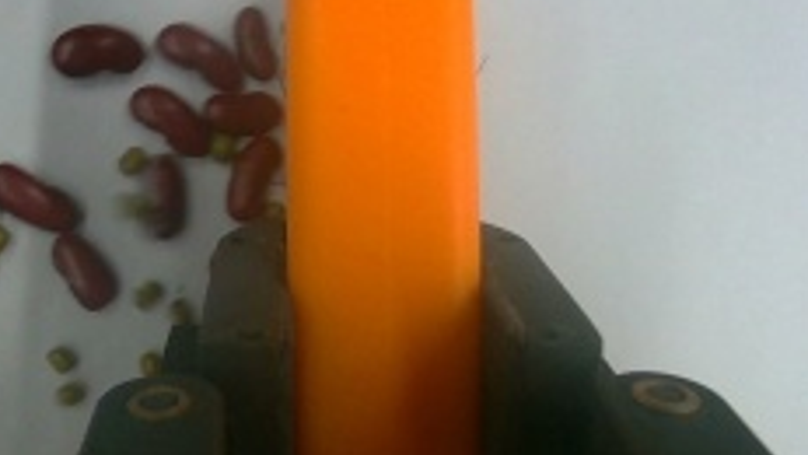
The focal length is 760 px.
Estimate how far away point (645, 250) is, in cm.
19.7
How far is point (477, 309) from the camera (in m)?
0.077
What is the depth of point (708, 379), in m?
0.211
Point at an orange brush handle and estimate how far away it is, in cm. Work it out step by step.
Location: (379, 40)
Edges: (292, 293), (477, 293)
Apparent size = 477 - 292 = 185 px
Real size ~ 1.8 cm
Depth = focal length * real size / apparent size = 760 * 1.8 / 185 = 7.4 cm
